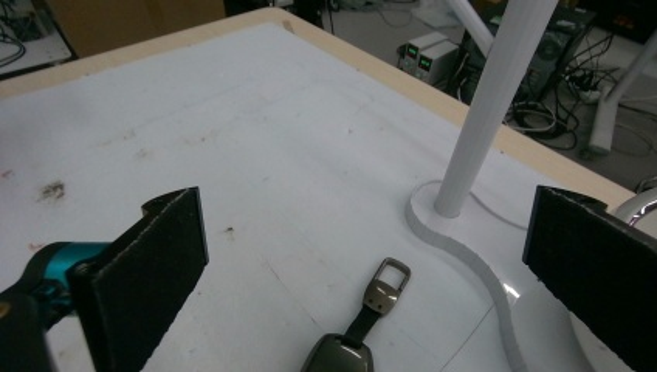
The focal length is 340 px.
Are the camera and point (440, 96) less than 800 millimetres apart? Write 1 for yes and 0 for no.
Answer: 1
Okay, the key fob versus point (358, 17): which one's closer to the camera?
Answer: The key fob.
